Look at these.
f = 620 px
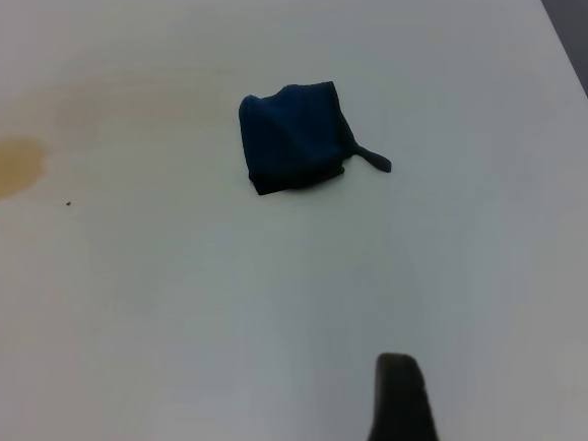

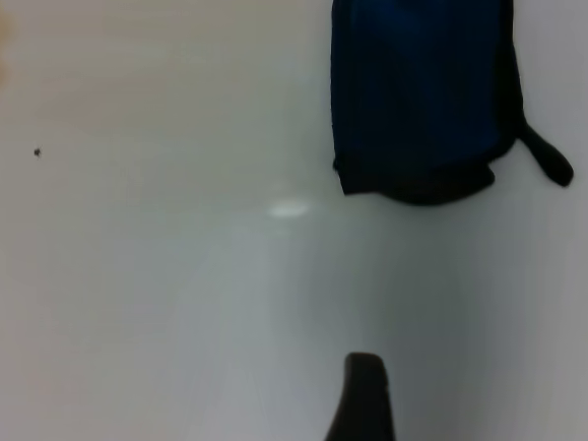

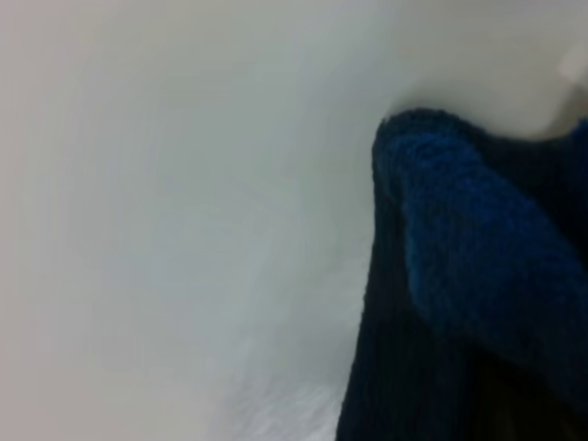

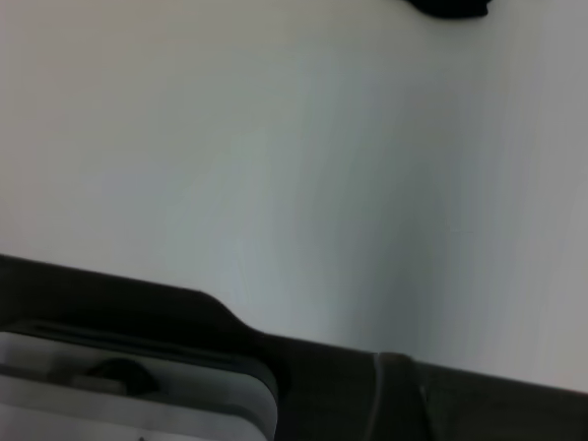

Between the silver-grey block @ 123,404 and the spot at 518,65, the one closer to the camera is the spot at 518,65.
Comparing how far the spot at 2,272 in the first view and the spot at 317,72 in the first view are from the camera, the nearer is the spot at 2,272 in the first view.
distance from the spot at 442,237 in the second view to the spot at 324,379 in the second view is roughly 10.8 cm
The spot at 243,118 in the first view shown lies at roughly 62.7 cm from the camera.
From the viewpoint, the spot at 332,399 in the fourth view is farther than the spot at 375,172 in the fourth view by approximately 82.1 cm.
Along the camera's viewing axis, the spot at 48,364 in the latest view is 99.1 cm out.
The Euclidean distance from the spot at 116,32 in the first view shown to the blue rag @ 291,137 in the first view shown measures 26.6 cm.
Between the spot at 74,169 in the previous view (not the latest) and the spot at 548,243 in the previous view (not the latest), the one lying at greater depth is the spot at 74,169 in the previous view (not the latest).
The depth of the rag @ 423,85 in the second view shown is 36.3 cm.
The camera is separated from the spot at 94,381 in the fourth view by 81.2 cm.
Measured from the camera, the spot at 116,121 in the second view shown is 36.8 cm away.
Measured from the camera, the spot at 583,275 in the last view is 50.8 cm away.
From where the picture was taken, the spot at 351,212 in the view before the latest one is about 13.1 cm away.
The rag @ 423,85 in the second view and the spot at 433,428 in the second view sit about 19.8 cm from each other.
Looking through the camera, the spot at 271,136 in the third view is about 13.1 cm away.
